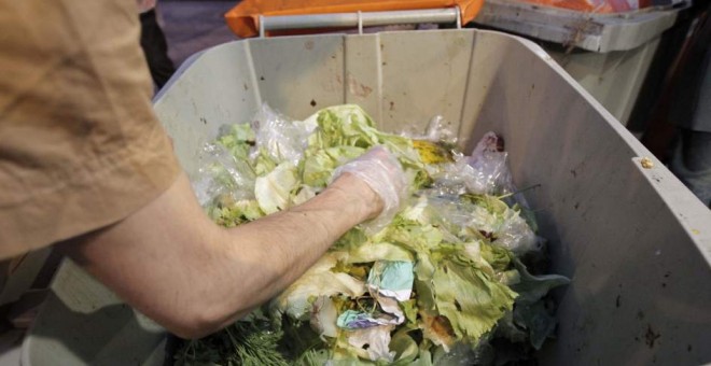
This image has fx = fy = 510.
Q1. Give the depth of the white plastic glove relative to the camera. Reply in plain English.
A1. I'd estimate 0.712 m.

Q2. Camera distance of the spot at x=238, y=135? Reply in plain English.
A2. The spot at x=238, y=135 sits about 0.945 m away.

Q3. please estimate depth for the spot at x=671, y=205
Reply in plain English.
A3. Approximately 0.528 m.

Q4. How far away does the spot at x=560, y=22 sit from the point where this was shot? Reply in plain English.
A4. Roughly 0.968 m from the viewpoint.

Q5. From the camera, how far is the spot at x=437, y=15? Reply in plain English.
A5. Depth: 0.954 m.

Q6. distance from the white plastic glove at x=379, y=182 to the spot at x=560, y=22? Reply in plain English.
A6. I get 0.536 m.

